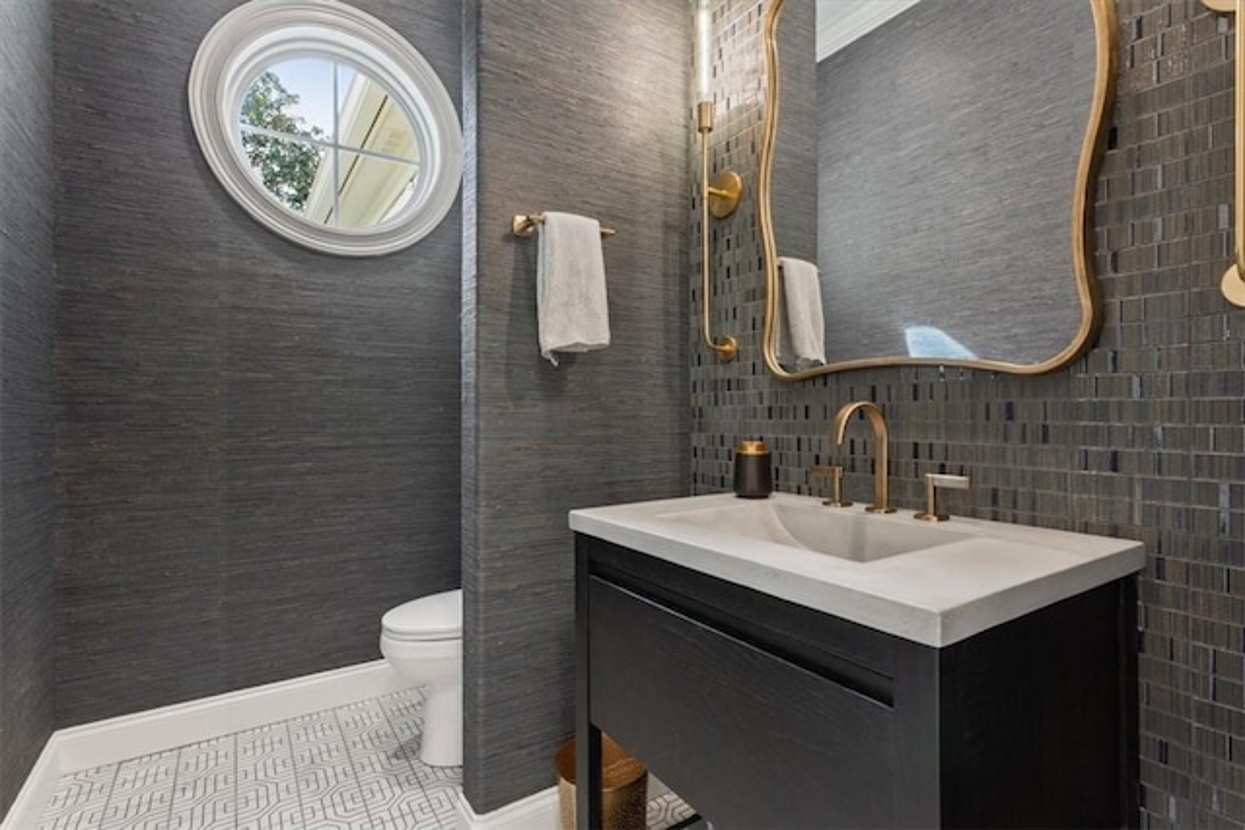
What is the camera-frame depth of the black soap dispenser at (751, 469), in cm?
143.7
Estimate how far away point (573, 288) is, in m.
1.472
